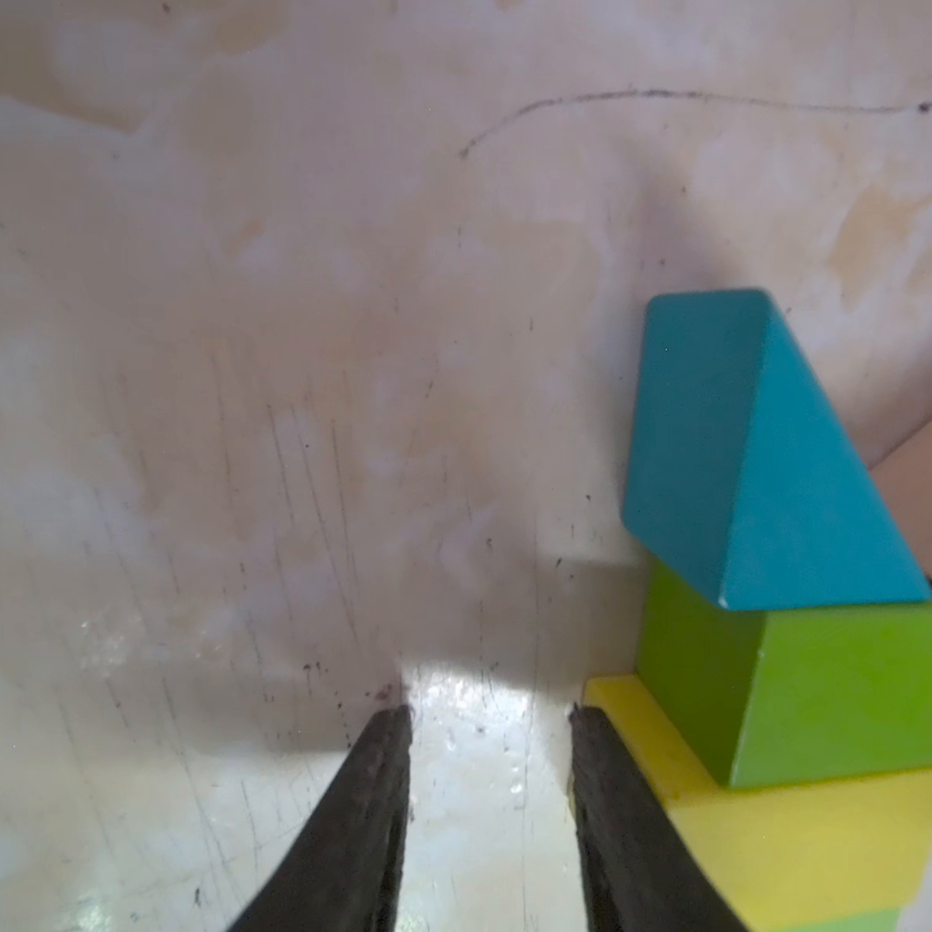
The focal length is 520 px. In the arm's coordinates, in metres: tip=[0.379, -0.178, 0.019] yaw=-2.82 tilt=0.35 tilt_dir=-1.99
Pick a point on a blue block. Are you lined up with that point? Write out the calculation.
Blue block: at (757, 509)
Going straight down, the gripper lands at: (471, 712)
Gap right in the picture ≈ 0.033 m
Gap up in the picture ≈ 0.046 m
Picture right, in the arm's axes = (cos(yaw), sin(yaw)) = (cos(-2.82), sin(-2.82)) = (-0.949, -0.316)
Picture up, in the arm's axes = (-sin(yaw), cos(yaw)) = (0.316, -0.949)
Move = gap right × picture right + gap up × picture up = 0.033 × (-0.949, -0.316) + 0.046 × (0.316, -0.949) = (-0.017, -0.054) m
New position = tip + move = (0.379, -0.178) + (-0.017, -0.054) = (0.362, -0.232) m
Distance to move = √((-0.017)² + (-0.054)²) = 0.057 m
Lined up (within 0.02 m)? 0.057 ≥ 0.02, so no
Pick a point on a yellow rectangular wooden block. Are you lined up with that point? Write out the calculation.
Yellow rectangular wooden block: at (809, 852)
Going straight down, the gripper lands at: (471, 712)
Gap right in the picture ≈ 0.052 m
Gap up in the picture ≈ -0.013 m
Picture right, in the arm's axes = (cos(yaw), sin(yaw)) = (cos(-2.82), sin(-2.82)) = (-0.949, -0.316)
Picture up, in the arm's axes = (-sin(yaw), cos(yaw)) = (0.316, -0.949)
Move = gap right × picture right + gap up × picture up = 0.052 × (-0.949, -0.316) + (-0.013) × (0.316, -0.949) = (-0.053, -0.004) m
New position = tip + move = (0.379, -0.178) + (-0.053, -0.004) = (0.326, -0.182) m
Distance to move = √((-0.053)² + (-0.004)²) = 0.053 m
Lined up (within 0.02 m)? 0.053 ≥ 0.02, so no
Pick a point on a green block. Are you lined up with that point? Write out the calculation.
Green block: at (845, 690)
Going straight down, the gripper lands at: (471, 712)
Gap right in the picture ≈ 0.053 m
Gap up in the picture ≈ 0.016 m
Picture right, in the arm's axes = (cos(yaw), sin(yaw)) = (cos(-2.82), sin(-2.82)) = (-0.949, -0.316)
Picture up, in the arm's axes = (-sin(yaw), cos(yaw)) = (0.316, -0.949)
Move = gap right × picture right + gap up × picture up = 0.053 × (-0.949, -0.316) + 0.016 × (0.316, -0.949) = (-0.045, -0.032) m
New position = tip + move = (0.379, -0.178) + (-0.045, -0.032) = (0.334, -0.210) m
Distance to move = √((-0.045)² + (-0.032)²) = 0.055 m
Lined up (within 0.02 m)? 0.055 ≥ 0.02, so no
